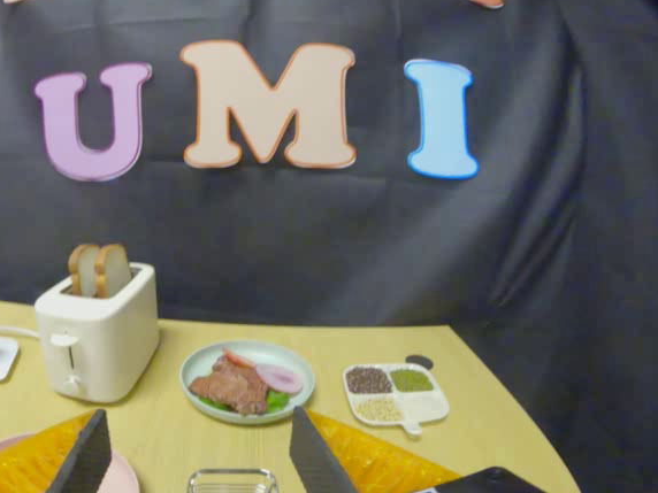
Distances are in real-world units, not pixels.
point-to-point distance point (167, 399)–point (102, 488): 199 mm
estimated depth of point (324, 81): 705 mm
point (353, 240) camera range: 795 mm
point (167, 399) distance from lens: 456 mm
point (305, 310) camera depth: 820 mm
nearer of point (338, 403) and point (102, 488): Point (102, 488)
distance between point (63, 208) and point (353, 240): 639 mm
